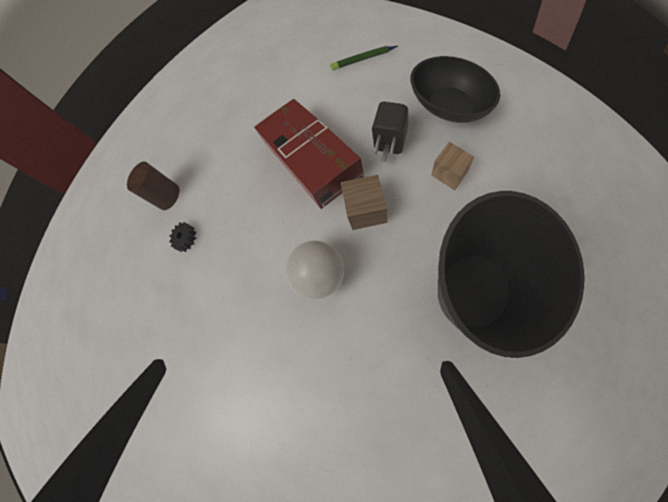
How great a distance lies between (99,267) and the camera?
288 millimetres

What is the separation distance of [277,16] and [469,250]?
0.465m

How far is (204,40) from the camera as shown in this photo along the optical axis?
384 mm

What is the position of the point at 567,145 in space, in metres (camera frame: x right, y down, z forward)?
(0.240, -0.108, 0.212)

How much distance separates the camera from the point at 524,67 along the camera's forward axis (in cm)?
24.5

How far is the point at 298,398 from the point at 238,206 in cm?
18.0

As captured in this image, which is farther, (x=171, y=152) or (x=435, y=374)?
(x=171, y=152)

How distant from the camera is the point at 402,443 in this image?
0.180 meters

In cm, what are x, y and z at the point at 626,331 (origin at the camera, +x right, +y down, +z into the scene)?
(26.8, 7.4, 15.6)

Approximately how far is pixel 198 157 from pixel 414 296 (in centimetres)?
27.2

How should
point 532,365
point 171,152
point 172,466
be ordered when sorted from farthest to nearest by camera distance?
point 171,152
point 172,466
point 532,365

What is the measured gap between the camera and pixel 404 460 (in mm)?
175

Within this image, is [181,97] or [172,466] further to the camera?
[181,97]

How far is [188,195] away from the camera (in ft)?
0.918

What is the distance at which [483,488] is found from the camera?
0.501ft

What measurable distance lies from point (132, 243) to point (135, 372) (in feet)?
0.490

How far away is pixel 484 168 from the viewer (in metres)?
0.224
